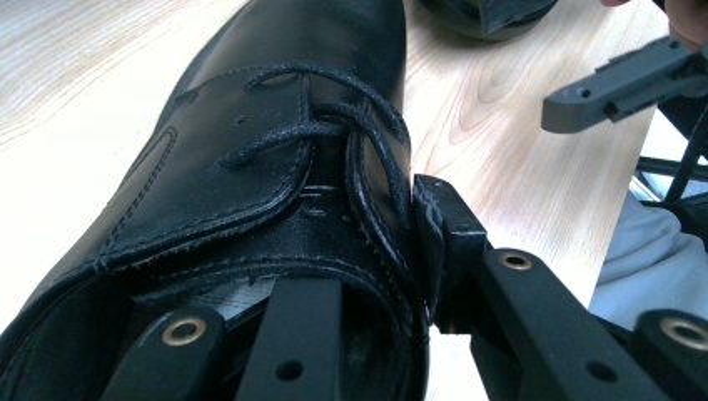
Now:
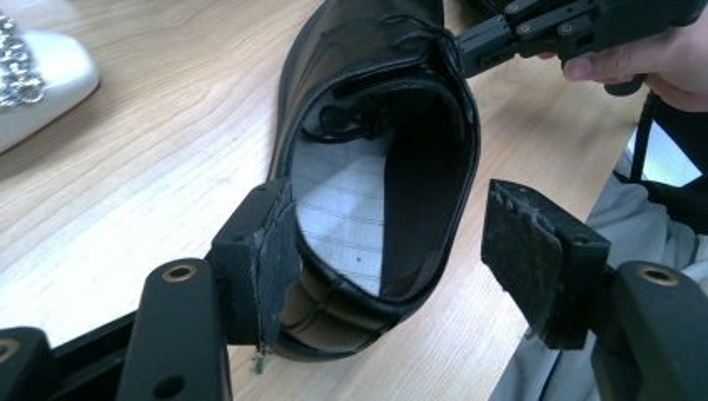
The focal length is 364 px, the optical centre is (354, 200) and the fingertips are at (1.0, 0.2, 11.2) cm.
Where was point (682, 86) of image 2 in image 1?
out of view
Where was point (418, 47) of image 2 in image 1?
[292, 161]
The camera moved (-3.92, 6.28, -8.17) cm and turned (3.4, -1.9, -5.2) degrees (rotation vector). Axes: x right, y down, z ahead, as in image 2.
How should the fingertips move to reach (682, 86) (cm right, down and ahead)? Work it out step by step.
Same point in image 1: out of view, so can't triangulate
Depth ≈ 22.8 cm
Right of the camera ≈ 20.8 cm
Down from the camera ≈ -7.3 cm
From the fingertips = (right, down, depth) - fingertips = (20.8, -7.3, 22.8) - (1.0, 0.2, 11.2) = (19.8, -7.5, 11.6) cm
Is that point where the fingertips would close? no
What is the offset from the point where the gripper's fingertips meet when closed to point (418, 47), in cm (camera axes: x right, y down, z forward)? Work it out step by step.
Same point in image 1: (292, 161)
Lens distortion: small
With the camera's turn undone = (292, 161) rotated by (-3.4, 1.9, 5.2) degrees = (307, 178)
Shift in y = 178 - 47 = 131 px
Pixels from centre = 178 - 200 = -22 px
Depth = (focal length * move down - pixels from centre * move ahead) / shift = (364 * 6.28 - (-22) * (-8.17)) / 131 = (2285.92 - 179.74) / 131 = 2106.18 / 131 = 16.1 cm
Right of the camera = (x - centre x) * depth / focal length = (418 - 354) * 16.1 / 364 = 2.8 cm
Down from the camera = (y - centre y) * depth / focal length = (47 - 200) * 16.1 / 364 = -6.8 cm
From the fingertips = (right, down, depth) - fingertips = (2.8, -6.8, 16.1) - (1.0, 0.2, 11.2) = (1.8, -7.0, 4.9) cm
Is that point where the fingertips would close? no
